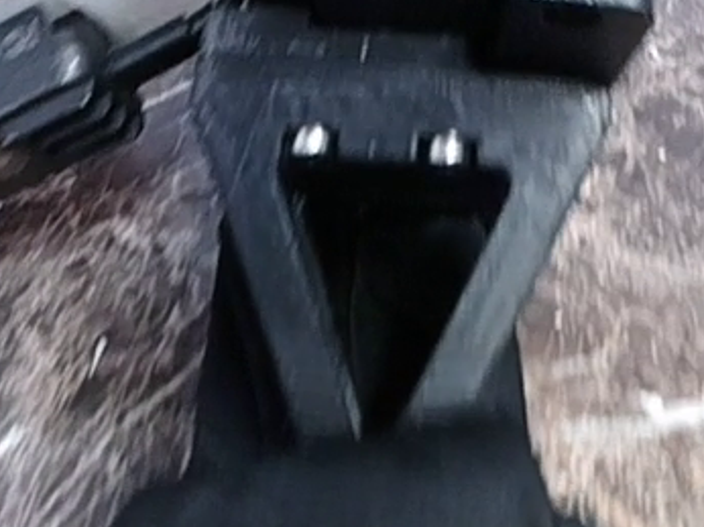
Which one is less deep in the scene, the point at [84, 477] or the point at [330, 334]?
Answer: The point at [330, 334].
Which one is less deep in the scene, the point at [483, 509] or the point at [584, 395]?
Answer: The point at [483, 509].
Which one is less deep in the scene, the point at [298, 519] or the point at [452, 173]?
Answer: The point at [298, 519].
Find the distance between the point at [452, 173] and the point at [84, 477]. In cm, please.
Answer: About 9.4 cm.
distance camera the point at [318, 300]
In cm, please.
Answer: About 10.8 cm.
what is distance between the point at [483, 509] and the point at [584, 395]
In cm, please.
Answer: About 7.0 cm.
